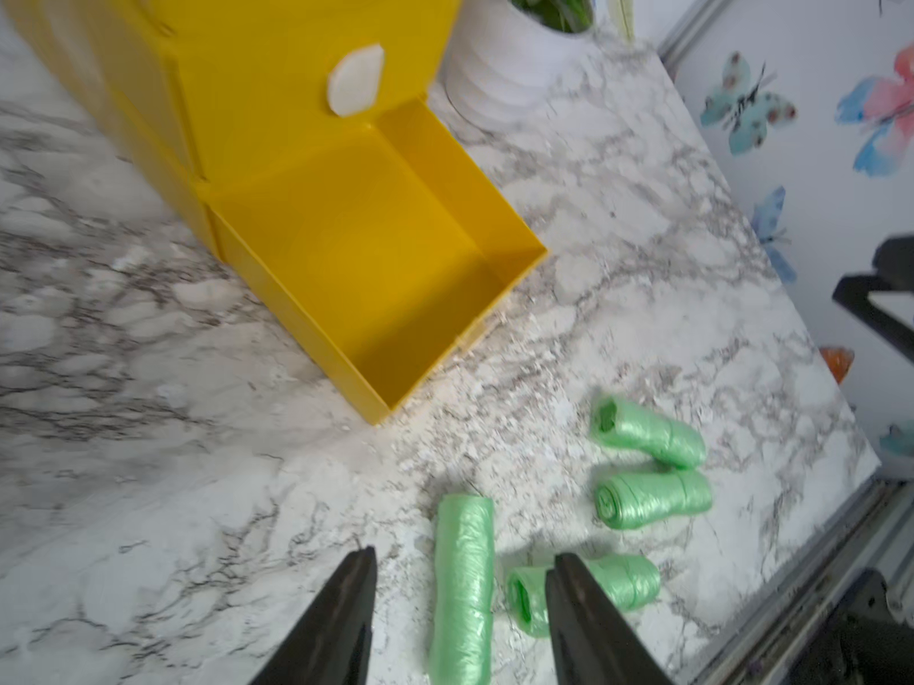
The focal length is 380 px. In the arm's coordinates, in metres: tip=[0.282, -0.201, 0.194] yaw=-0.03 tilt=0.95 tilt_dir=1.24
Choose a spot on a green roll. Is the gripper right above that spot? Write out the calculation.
Green roll: pixel (458, 648)
Where the gripper would land: (348, 546)
Offset right in the image ~ 0.063 m
Offset up in the image ~ -0.049 m
Image right, in the arm's axes = (cos(yaw), sin(yaw)) = (cos(-0.03), sin(-0.03)) = (1.000, -0.030)
Image up, in the arm's axes = (-sin(yaw), cos(yaw)) = (0.030, 1.000)
Move = offset right * image right + offset up * image up = 0.063 * (1.000, -0.030) + (-0.049) * (0.030, 1.000) = (0.062, -0.051) m
New position = tip + move = (0.282, -0.201) + (0.062, -0.051) = (0.344, -0.252) m
Length of the move = sqrt(0.062**2 + (-0.051)**2) = 0.080 m
Lined up (within 0.02 m)? 0.080 >= 0.02, so no
